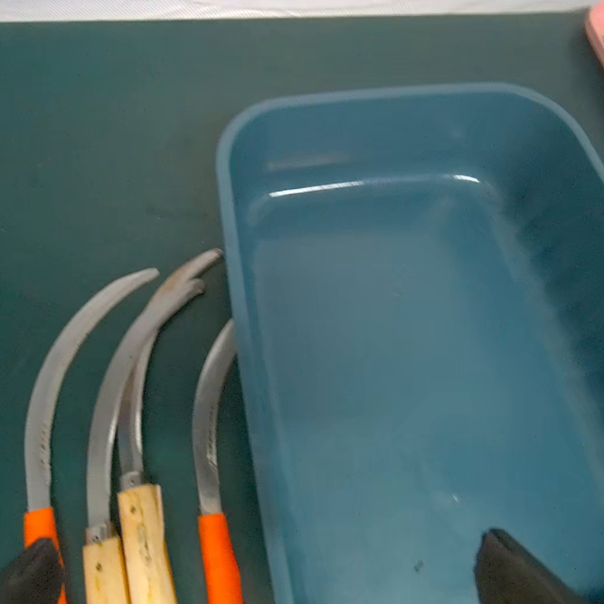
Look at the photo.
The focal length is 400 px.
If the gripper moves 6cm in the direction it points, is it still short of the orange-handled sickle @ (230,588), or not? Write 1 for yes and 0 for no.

1

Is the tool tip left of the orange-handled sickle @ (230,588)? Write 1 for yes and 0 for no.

0

